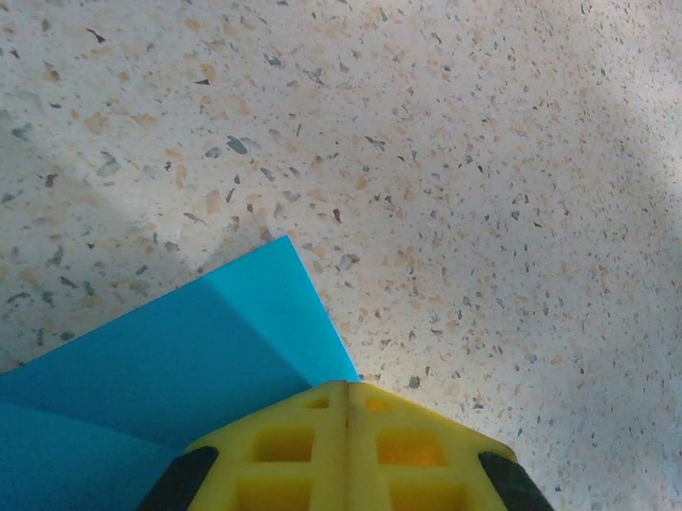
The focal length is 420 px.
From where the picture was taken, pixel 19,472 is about 2.6 in away.
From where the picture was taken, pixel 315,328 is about 3.8 in away.
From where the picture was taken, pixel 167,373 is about 3.1 in away.
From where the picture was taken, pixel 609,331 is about 6.3 in away.
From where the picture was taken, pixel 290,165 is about 4.0 in away.
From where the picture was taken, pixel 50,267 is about 2.9 in away.
